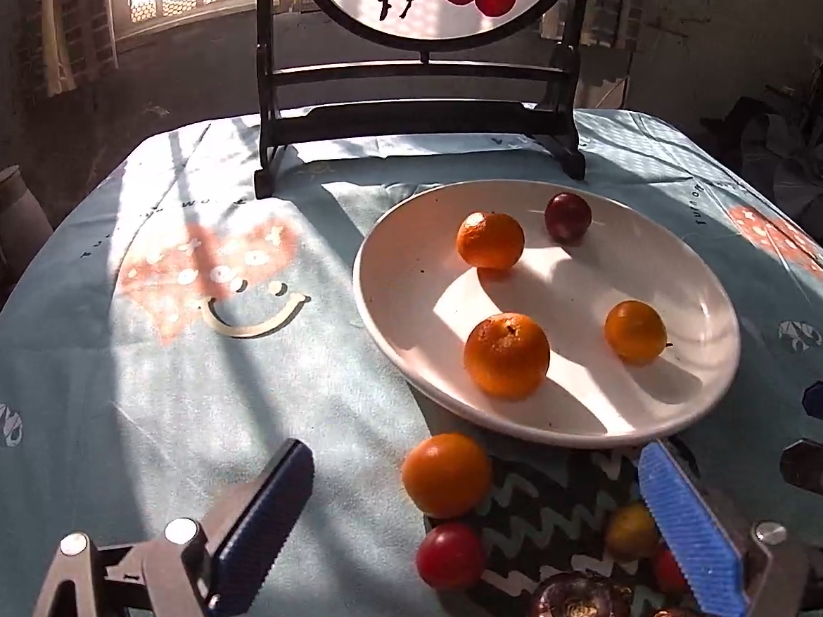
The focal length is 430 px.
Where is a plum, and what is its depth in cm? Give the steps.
Pixel: (567, 217)
Edge pixels: (555, 242), (578, 195)
Span in pixels = √((578 − 555)² + (242 − 195)²) = 52 px
Real span ≈ 4.3 cm
Depth = focal length × real span ÷ span in pixels = 430 × 4.3 ÷ 52 = 35.6 cm
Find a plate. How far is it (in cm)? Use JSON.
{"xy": [700, 298], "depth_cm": 29.2}
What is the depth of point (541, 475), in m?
0.20
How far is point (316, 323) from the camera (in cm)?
26.1
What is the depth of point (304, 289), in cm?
28.2
